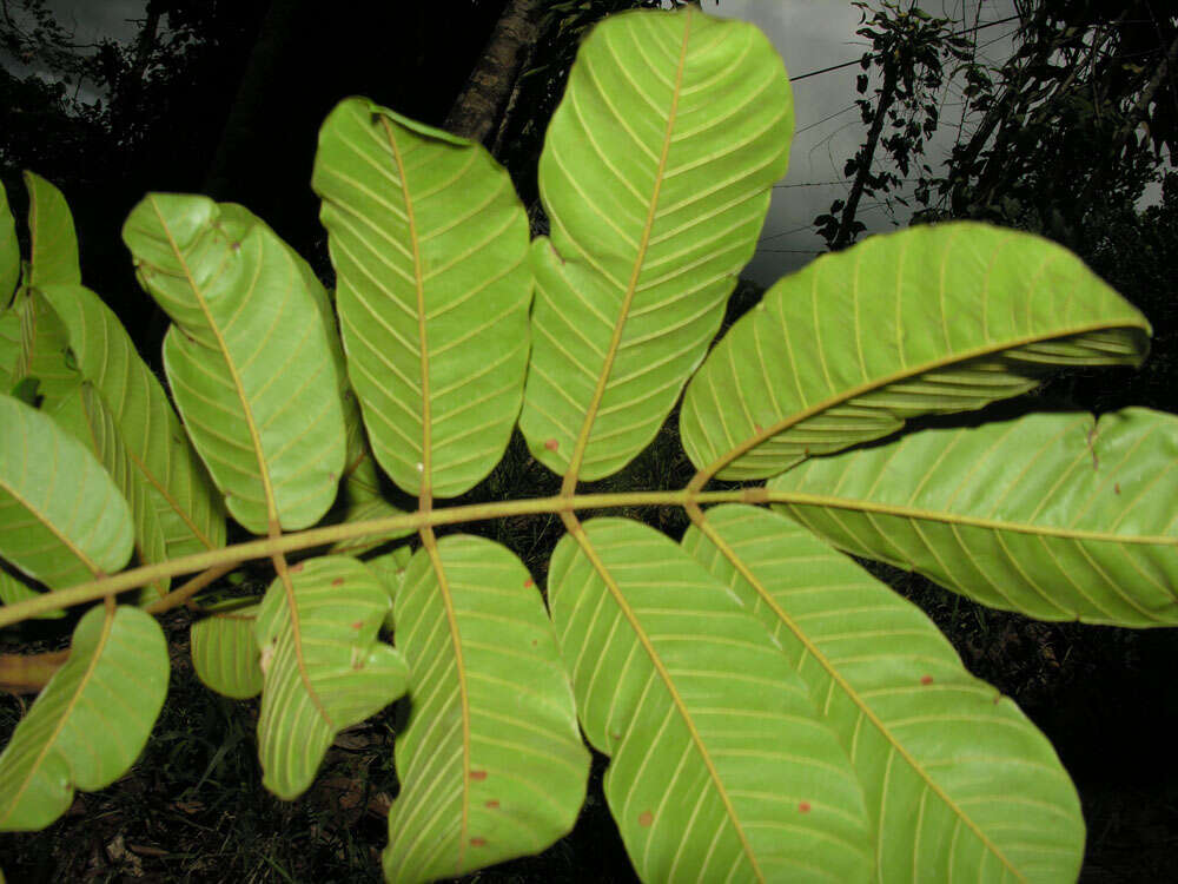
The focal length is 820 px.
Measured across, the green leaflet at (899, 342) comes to 4.6 cm.
